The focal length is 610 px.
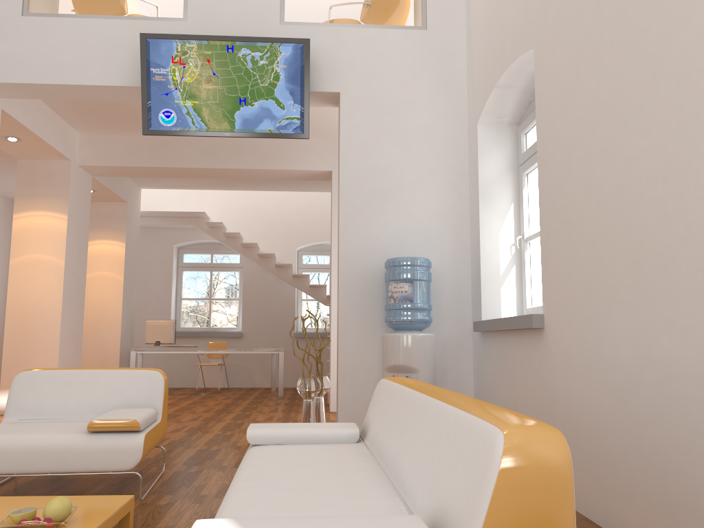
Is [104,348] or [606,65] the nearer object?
[606,65]

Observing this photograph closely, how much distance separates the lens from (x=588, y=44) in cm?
297

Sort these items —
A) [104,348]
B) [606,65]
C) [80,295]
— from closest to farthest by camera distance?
[606,65] → [80,295] → [104,348]

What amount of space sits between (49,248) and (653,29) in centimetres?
680

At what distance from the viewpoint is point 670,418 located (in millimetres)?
2250

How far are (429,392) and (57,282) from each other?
627cm

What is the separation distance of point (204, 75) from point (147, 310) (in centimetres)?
711

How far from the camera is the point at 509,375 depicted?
4.12 metres

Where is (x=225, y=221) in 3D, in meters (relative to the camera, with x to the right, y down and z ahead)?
(-2.39, -0.80, 11.54)

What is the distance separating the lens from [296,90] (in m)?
5.12

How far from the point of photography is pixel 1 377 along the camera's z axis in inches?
275

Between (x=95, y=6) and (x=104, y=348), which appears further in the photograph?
(x=104, y=348)

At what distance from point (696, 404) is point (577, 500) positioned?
3.82 ft

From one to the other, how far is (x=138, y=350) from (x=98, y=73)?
5.17m

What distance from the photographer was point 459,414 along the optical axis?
5.28ft

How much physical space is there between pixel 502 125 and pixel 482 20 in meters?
0.84

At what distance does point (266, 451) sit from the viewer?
265 cm

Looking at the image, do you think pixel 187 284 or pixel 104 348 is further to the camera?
pixel 187 284

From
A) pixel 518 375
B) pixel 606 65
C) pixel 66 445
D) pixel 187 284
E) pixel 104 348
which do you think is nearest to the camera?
pixel 606 65

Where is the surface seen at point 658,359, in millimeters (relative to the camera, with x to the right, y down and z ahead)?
(1174, 364, 2331)

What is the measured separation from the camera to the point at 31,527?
2.12 m

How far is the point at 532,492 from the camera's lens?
123 cm

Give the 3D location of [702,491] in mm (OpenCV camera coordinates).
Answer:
(1185, 767, 2058)
